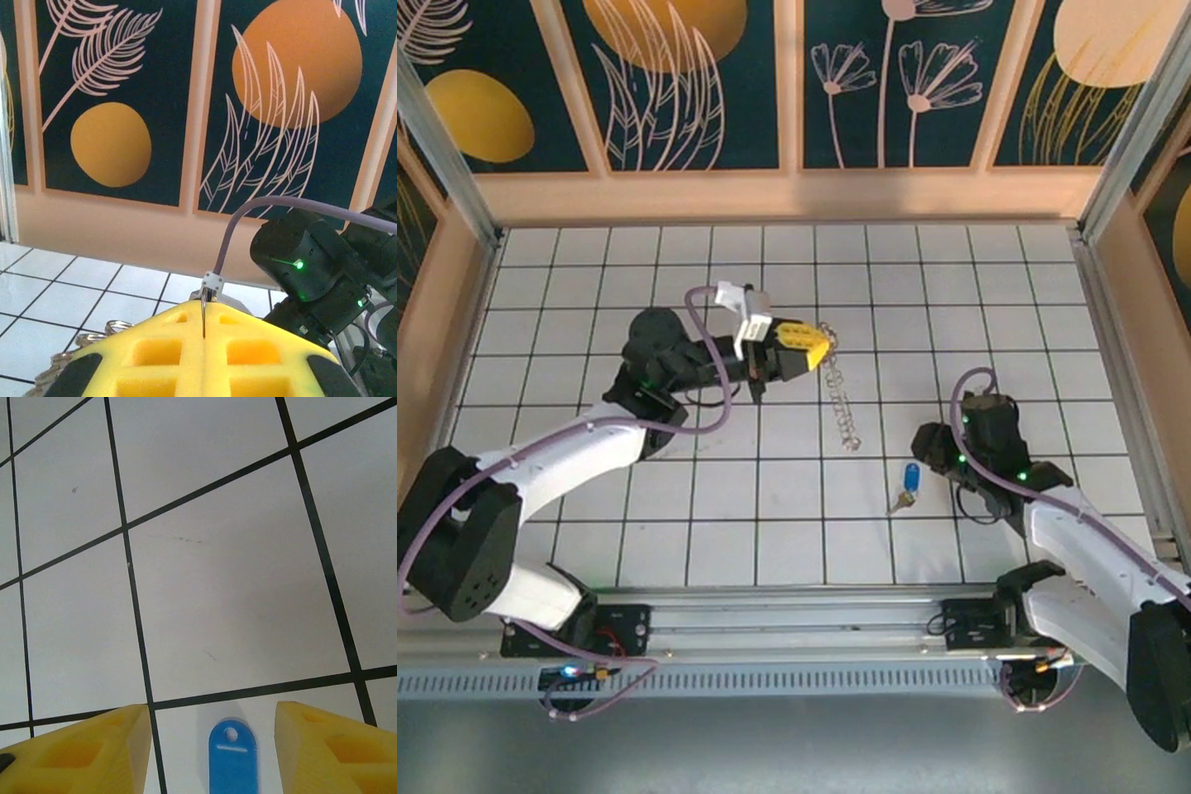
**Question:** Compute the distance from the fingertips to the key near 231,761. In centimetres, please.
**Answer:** 6.1

